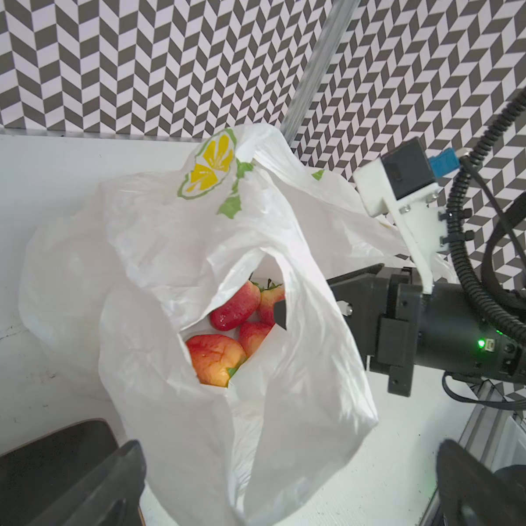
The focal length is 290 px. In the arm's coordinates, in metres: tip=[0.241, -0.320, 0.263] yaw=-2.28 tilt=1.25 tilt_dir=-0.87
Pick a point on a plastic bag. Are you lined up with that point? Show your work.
Plastic bag: pixel (169, 239)
Spot straight below the gripper: below the picture
Error right in the picture ≈ -0.053 m
Error up in the picture ≈ 0.101 m
Picture right, in the arm's axes = (cos(yaw), sin(yaw)) = (cos(-2.28), sin(-2.28)) = (-0.651, -0.759)
Picture up, in the arm's axes = (-sin(yaw), cos(yaw)) = (0.759, -0.651)
Move = error right * picture right + error up * picture up = -0.053 * (-0.651, -0.759) + 0.101 * (0.759, -0.651) = (0.111, -0.026) m
Target = tip + move = (0.241, -0.320) + (0.111, -0.026) = (0.352, -0.346) m
Length of the move = sqrt(0.111^2 + (-0.026)^2) = 0.114 m
Lined up (within 0.02 m)? 0.114 >= 0.02, so no
